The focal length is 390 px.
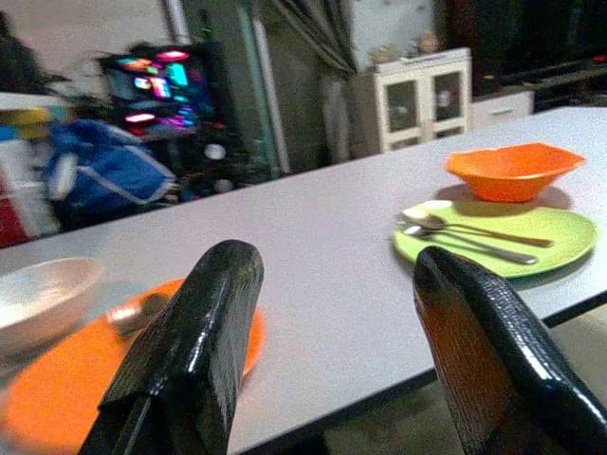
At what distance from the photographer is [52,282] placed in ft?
1.533

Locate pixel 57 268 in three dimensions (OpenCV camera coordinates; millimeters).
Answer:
(-310, 51, 471)

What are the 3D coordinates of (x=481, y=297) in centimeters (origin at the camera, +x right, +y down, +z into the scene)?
(3.1, 1.3, 7.1)

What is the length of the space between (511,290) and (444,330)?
18 mm

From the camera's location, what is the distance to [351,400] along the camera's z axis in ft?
0.929

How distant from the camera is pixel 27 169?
90.9 cm

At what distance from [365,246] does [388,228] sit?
2.41 inches

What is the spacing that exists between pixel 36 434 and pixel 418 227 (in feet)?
1.460

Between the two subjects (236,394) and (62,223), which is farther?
(62,223)

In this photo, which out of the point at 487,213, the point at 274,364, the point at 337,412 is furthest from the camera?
the point at 487,213

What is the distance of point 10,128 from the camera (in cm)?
89.8

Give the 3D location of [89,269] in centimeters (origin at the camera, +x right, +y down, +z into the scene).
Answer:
(-25.7, 5.0, 44.9)

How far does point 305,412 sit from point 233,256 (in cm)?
23.1

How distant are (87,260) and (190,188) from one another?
728 millimetres

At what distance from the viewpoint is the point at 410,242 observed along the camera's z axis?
0.487 metres

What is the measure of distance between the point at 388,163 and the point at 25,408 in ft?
2.609

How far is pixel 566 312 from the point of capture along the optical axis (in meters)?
0.338

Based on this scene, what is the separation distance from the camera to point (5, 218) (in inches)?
32.71

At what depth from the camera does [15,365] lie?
0.376 m

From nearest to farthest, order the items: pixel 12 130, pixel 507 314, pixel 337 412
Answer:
pixel 507 314 < pixel 337 412 < pixel 12 130

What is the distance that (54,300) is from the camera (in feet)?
1.508

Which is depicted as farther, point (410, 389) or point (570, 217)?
point (570, 217)

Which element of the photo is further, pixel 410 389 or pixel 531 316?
pixel 410 389
